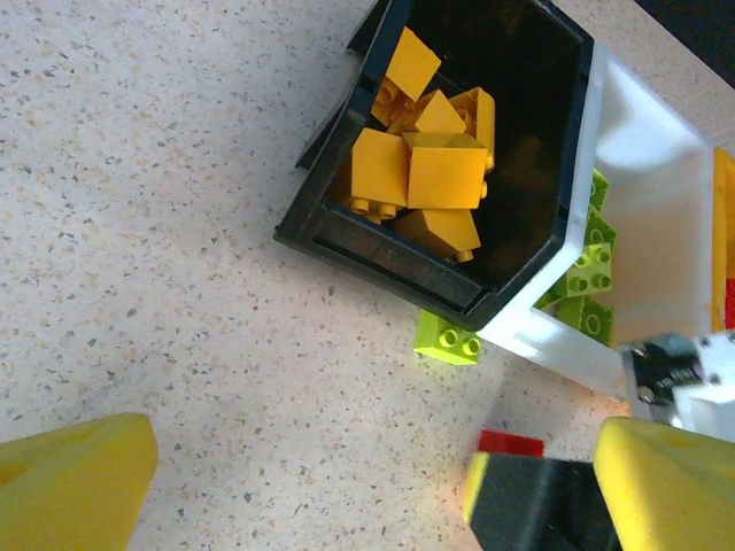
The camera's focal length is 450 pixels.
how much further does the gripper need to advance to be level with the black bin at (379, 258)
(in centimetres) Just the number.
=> 12.6
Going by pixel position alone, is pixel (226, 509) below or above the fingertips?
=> below
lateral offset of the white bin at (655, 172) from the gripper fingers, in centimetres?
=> right 20.3
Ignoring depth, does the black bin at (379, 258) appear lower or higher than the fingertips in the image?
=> higher
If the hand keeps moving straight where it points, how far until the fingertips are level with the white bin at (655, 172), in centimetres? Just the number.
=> 25.7
